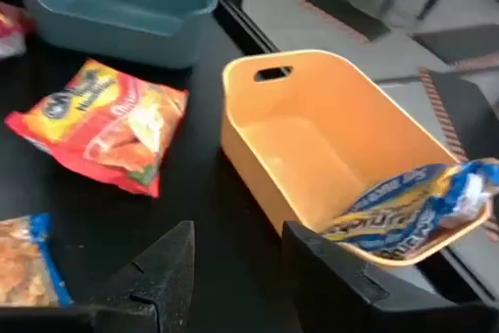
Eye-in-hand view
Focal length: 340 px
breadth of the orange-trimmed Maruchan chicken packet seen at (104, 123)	10.6cm
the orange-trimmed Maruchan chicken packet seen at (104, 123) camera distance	26.6cm
